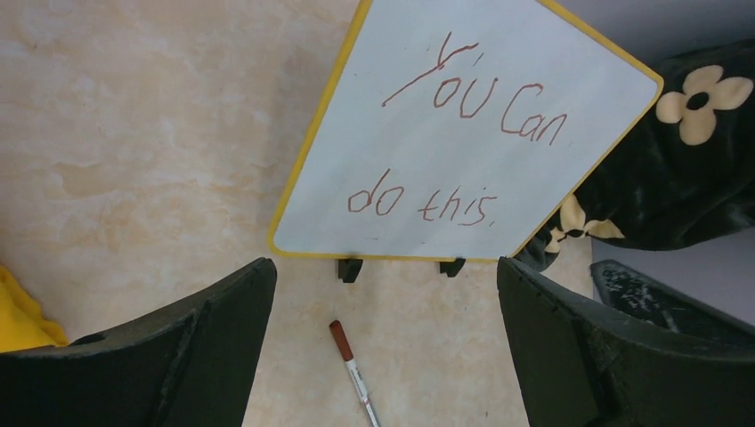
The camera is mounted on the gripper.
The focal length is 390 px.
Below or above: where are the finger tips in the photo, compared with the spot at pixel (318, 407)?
above

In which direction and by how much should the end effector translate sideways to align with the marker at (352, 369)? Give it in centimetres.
3.3 centimetres left

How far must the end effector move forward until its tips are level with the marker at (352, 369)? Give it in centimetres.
5.3 centimetres

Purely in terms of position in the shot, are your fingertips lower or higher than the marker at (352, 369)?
higher

